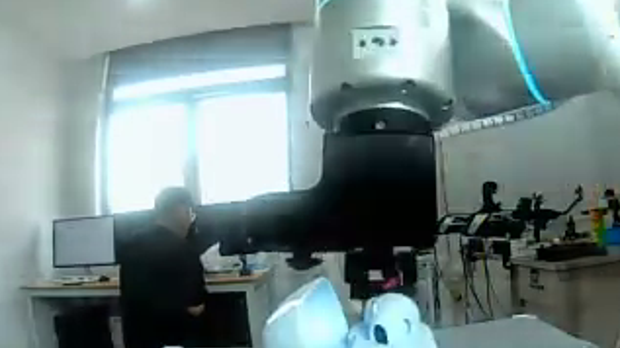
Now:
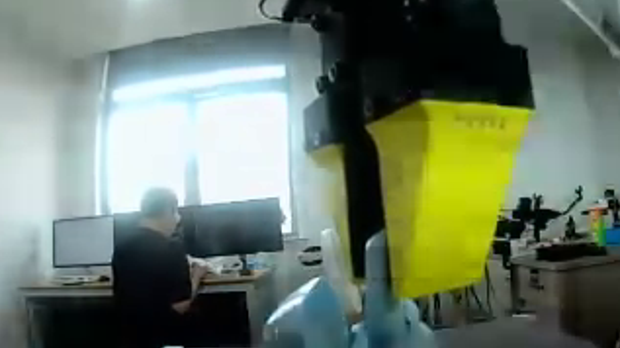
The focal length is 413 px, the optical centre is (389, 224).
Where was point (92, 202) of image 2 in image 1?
[93, 202]
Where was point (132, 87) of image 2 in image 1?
[132, 87]
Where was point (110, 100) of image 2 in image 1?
[110, 101]
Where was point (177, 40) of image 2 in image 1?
[177, 40]
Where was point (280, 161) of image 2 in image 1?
[280, 161]
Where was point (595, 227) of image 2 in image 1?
[595, 227]
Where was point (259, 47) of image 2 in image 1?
[258, 48]
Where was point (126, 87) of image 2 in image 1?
[126, 87]
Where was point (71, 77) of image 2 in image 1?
[72, 77]
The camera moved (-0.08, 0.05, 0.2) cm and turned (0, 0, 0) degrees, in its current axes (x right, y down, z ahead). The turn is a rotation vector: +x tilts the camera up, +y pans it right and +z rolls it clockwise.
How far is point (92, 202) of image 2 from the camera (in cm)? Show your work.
Same point in image 1: (93, 202)
Lens distortion: too large to triangulate
Estimated depth ≈ 254.7 cm
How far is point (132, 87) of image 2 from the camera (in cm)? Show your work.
Same point in image 1: (132, 87)
Lens distortion: too large to triangulate
Estimated depth ≈ 267.8 cm
